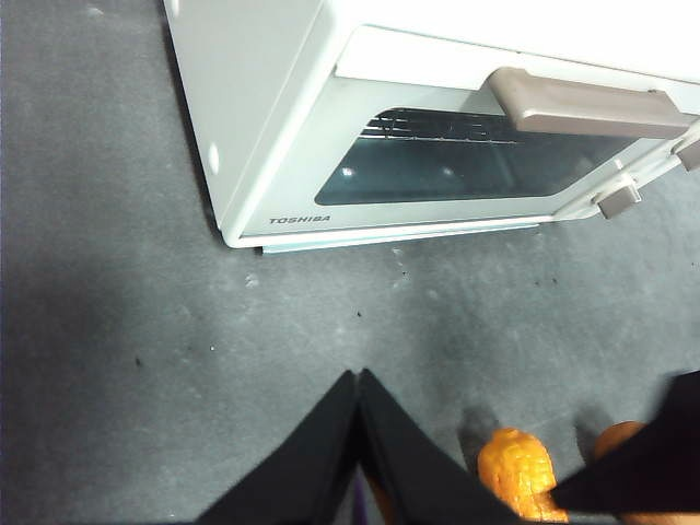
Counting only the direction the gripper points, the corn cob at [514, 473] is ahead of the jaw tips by 5.6 in.
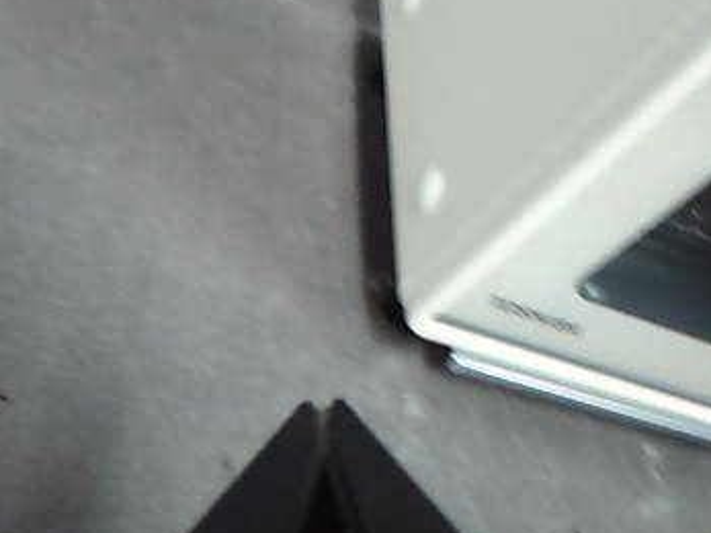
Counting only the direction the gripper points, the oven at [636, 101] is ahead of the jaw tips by 6.0 in.
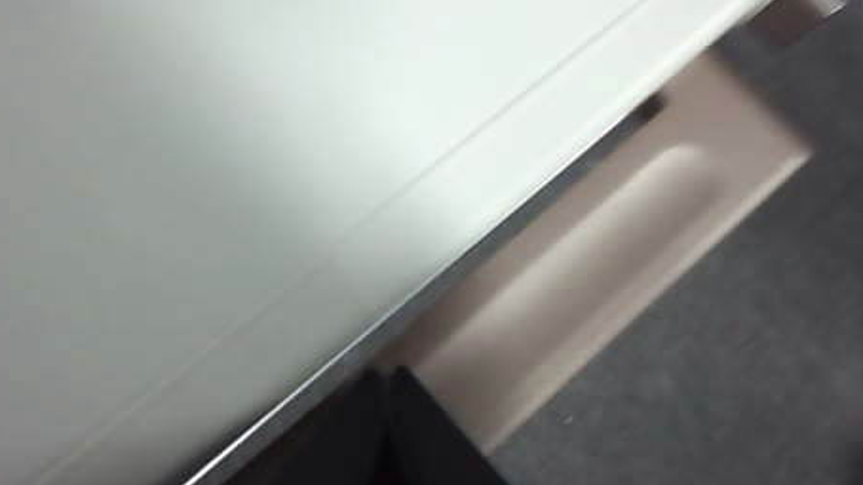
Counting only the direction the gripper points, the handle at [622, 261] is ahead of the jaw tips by 0.9 in.
